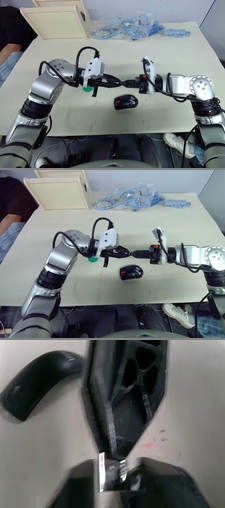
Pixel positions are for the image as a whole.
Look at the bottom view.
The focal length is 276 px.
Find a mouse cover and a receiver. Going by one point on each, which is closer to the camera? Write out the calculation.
Mouse cover: pixel (38, 384), depth ~ 28.8 cm
Receiver: pixel (111, 473), depth ~ 9.4 cm
Depths: 9.4 < 28.8
Closer to the camera: receiver
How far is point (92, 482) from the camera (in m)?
0.083
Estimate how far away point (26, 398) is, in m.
0.286
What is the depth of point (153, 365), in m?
0.093
